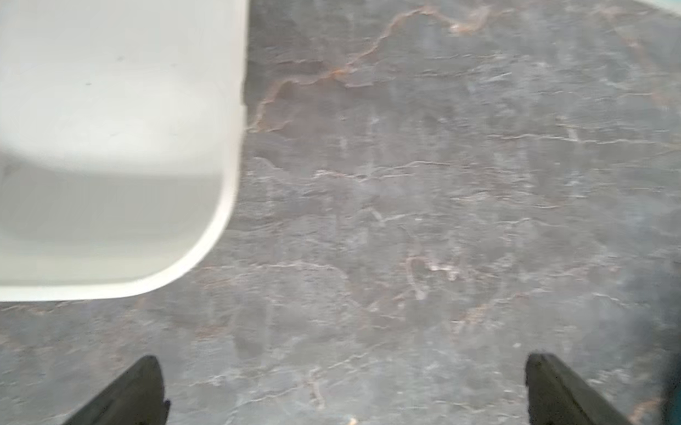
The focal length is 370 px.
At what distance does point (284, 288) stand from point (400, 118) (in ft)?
0.43

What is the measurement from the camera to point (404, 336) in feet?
0.80

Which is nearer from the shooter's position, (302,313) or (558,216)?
(302,313)

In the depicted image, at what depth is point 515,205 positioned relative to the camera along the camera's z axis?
10.34 inches

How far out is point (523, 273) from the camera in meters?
0.26

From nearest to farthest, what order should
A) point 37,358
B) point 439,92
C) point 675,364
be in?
point 37,358
point 439,92
point 675,364

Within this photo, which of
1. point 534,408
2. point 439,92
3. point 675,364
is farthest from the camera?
point 675,364

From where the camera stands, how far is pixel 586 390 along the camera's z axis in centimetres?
7.8

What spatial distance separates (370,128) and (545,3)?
17.4 centimetres

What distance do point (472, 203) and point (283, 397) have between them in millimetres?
168

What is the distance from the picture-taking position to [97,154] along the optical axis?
217 mm

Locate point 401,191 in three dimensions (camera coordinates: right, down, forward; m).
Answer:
(0.042, -0.014, 0.249)

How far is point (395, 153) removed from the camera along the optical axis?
0.25 metres

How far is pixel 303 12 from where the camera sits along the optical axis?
9.53 inches

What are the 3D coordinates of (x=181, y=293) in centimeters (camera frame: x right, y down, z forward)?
(-9.4, 4.3, 22.3)

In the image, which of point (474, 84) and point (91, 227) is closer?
point (91, 227)

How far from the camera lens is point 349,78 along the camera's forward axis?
246 millimetres

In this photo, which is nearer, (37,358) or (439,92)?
(37,358)

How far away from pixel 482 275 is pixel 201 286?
18.2 cm

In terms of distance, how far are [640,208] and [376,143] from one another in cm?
21.0

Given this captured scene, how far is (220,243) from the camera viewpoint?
22.8cm

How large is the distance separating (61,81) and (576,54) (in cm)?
36.0

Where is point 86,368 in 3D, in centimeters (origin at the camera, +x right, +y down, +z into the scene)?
(-14.0, 8.0, 21.3)
